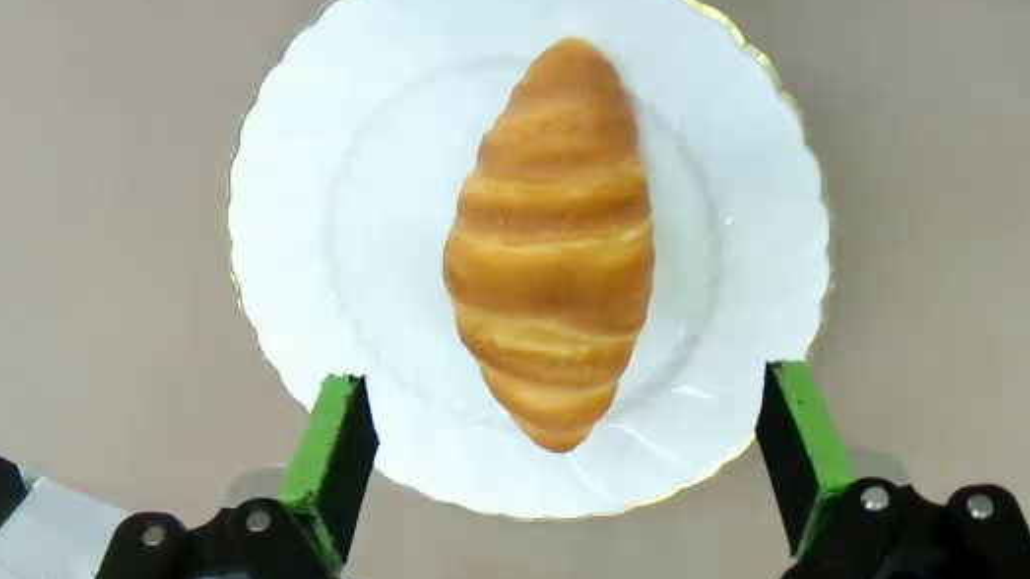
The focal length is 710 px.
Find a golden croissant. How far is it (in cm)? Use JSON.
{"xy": [550, 245], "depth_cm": 21.3}
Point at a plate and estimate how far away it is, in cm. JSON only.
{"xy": [365, 127], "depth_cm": 24.5}
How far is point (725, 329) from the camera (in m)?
0.24
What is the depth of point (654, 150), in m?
0.23
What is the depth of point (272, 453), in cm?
31.1
